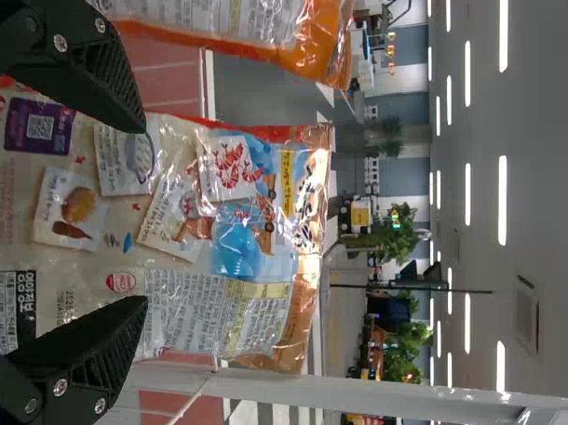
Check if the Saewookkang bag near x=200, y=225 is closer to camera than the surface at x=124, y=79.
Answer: no
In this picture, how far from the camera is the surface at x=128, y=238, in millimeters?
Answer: 193 millimeters
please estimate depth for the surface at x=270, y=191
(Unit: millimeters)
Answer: 212 millimeters
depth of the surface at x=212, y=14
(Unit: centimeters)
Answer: 20.0 centimeters
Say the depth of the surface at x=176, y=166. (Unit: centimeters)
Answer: 19.3 centimeters
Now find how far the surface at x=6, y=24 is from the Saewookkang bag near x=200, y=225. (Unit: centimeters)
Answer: 12.9 centimeters
